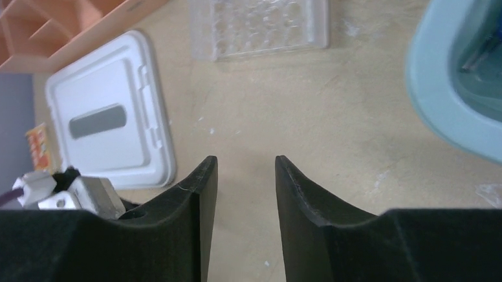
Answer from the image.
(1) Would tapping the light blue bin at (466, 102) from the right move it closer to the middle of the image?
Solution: yes
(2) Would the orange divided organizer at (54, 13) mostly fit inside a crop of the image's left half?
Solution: yes
